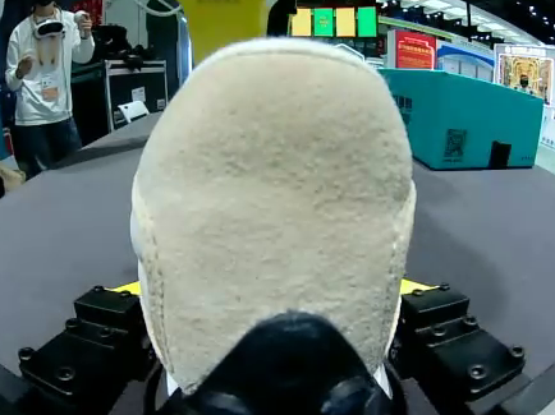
Need the closer of pixel 120,147 and pixel 333,138 to the camera. pixel 333,138
How much distance separates the camera from pixel 191,102? 5.4 centimetres
Need the farther of pixel 455,33 and pixel 143,114 from the camera. pixel 455,33
